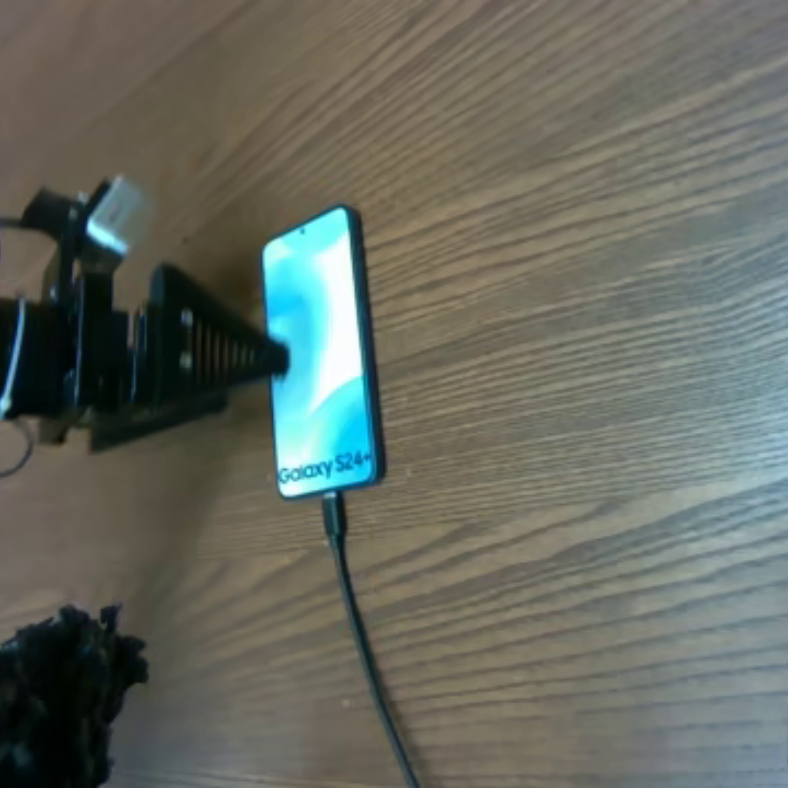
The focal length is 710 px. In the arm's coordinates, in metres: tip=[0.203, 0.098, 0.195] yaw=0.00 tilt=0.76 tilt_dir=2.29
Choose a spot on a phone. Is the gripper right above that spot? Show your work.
Phone: pixel (329, 452)
Going straight down, the gripper lands at: (759, 540)
Gap right in the image ≈ -0.216 m
Gap up in the image ≈ 0.035 m
Image right, in the arm's axes = (cos(yaw), sin(yaw)) = (cos(0.00), sin(0.00)) = (1.000, 0.000)
Image up, in the arm's axes = (-sin(yaw), cos(yaw)) = (0.000, 1.000)
Move = gap right * image right + gap up * image up = -0.216 * (1.000, 0.000) + 0.035 * (0.000, 1.000) = (-0.216, 0.035) m
New position = tip + move = (0.203, 0.098) + (-0.216, 0.035) = (-0.013, 0.133) m
Distance to move = sqrt((-0.216)^2 + 0.035^2) = 0.219 m
Lined up (within 0.02 m)? 0.219 >= 0.02, so no
